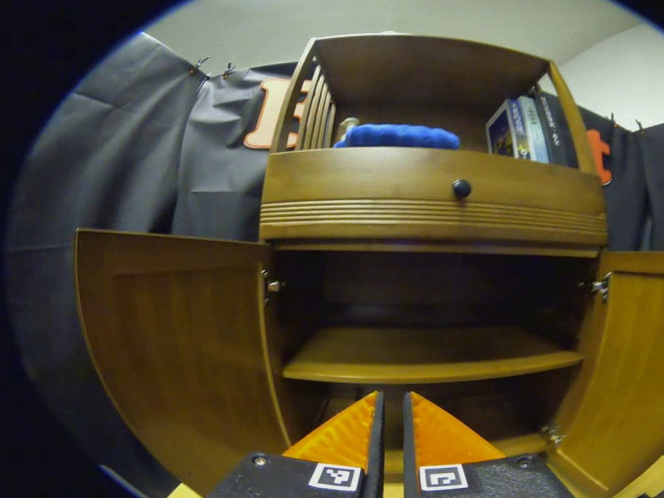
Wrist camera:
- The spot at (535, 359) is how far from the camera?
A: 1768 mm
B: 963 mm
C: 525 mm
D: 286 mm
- D
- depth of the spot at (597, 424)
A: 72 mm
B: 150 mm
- B
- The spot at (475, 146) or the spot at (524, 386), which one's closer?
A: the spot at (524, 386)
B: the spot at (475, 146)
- A
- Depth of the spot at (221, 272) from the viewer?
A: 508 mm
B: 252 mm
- B
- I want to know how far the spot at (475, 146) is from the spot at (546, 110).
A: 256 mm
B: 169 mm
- A
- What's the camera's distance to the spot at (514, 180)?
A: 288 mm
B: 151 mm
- A
